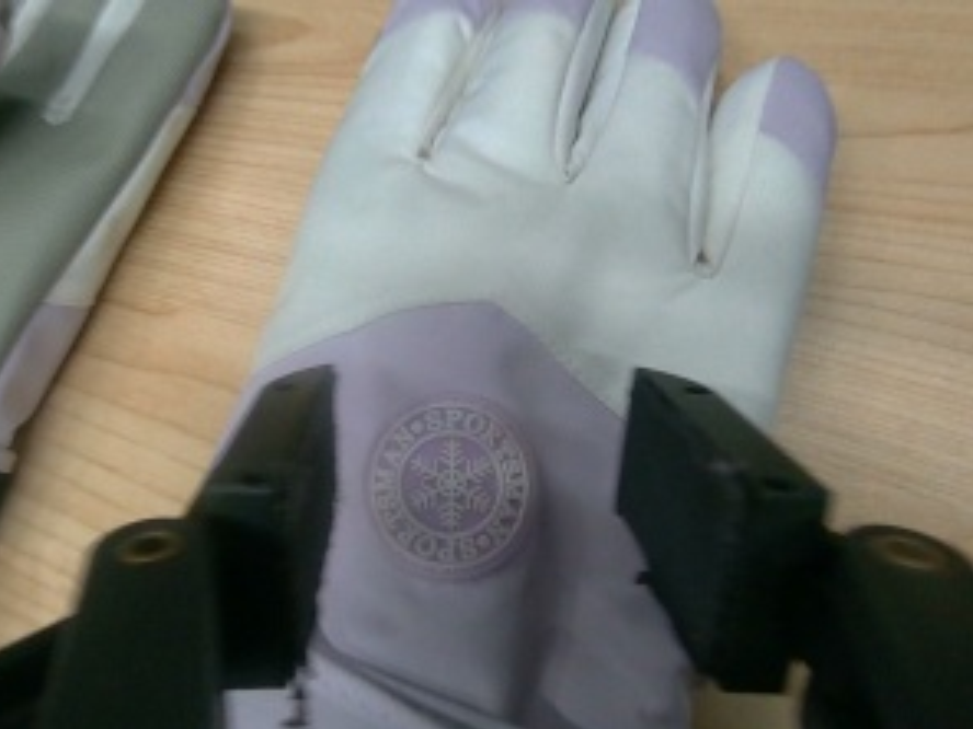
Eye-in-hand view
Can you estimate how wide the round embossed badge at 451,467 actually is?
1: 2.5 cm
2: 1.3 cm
1
